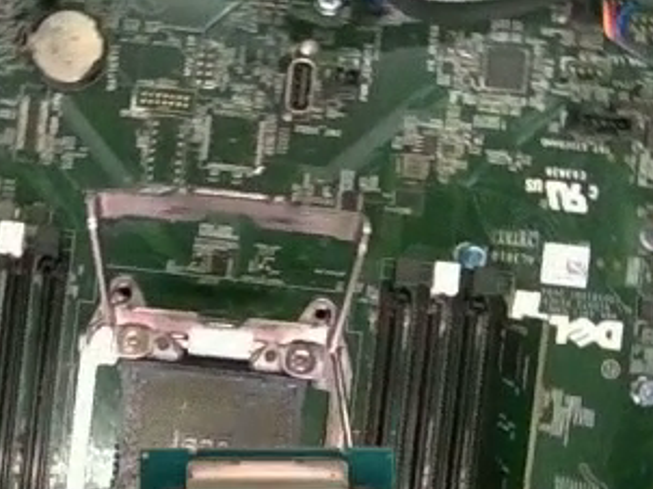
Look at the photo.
Input: Hit the socket at (212, 412) sideways toward the farthest side edge of the frame. Which way is that, left or right?
Output: Right
Input: If a visual-servo error is the coin battery at (65, 46)'s pixel position minus the socket at (212, 412)'s, does the x part of that error point right or left?
Output: Left
Input: Compared with the right side of the image, does the left side show more or less of the metal load plate at (228, 254)?
Output: More
Input: With a gradient filter shading the lower part of the frame, which of the coin battery at (65, 46) or the socket at (212, 412) receives heavier shading?
Output: The socket
Input: Which side of centre, left or right, is the only one the coin battery at (65, 46) is present in?
Output: Left
